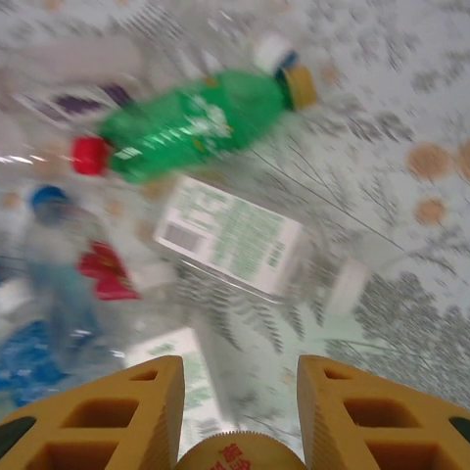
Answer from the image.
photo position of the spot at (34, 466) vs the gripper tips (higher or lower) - Lower
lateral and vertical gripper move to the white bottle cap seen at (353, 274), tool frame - Right: 7 cm; down: 6 cm
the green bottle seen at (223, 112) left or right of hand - Left
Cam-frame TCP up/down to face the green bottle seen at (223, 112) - Up
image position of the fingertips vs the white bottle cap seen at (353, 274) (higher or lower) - Lower
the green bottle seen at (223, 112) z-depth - 26 cm
